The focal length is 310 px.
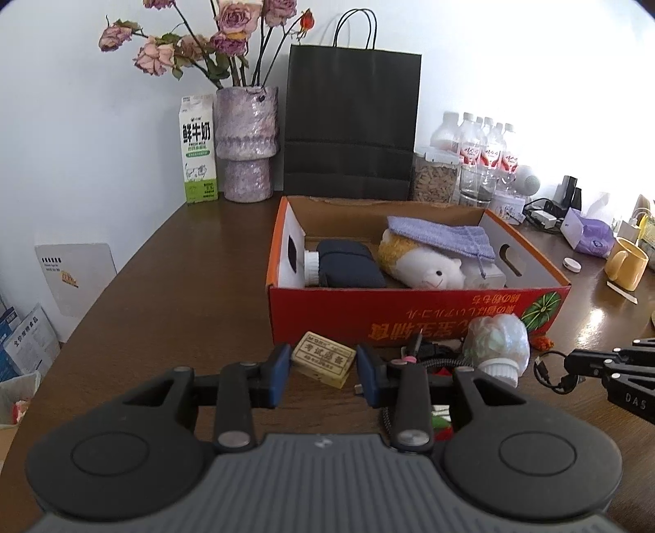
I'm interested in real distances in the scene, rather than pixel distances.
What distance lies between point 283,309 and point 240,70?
18.29 inches

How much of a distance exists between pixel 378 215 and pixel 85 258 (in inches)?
37.03

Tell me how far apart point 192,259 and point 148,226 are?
1.514 ft

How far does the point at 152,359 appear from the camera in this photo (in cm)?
25.5

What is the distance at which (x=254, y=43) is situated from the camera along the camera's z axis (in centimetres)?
47.6

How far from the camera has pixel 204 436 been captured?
19.6cm

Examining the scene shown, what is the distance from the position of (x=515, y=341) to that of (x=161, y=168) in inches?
31.42

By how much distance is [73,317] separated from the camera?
92.8 cm

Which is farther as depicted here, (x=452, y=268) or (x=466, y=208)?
(x=466, y=208)

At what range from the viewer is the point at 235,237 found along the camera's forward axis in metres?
0.476

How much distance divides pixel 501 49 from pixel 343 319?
2.487ft

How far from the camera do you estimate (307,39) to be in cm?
51.9

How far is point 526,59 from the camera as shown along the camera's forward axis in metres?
0.504

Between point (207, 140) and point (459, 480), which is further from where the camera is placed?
point (207, 140)

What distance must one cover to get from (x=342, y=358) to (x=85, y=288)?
1123 millimetres

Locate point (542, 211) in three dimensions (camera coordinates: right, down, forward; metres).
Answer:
(0.573, -0.164, 0.645)

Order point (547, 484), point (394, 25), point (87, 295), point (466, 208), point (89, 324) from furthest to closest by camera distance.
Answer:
point (87, 295)
point (394, 25)
point (466, 208)
point (89, 324)
point (547, 484)

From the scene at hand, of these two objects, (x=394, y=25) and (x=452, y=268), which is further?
(x=394, y=25)

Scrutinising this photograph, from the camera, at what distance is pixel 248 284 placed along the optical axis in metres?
0.369

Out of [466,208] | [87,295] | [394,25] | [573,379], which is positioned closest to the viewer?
[573,379]

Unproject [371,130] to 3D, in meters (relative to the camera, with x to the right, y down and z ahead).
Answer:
(0.089, -0.275, 0.540)

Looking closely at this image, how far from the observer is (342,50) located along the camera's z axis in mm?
466

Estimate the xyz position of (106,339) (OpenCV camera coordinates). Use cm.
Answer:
(-23.9, 7.2, 26.7)
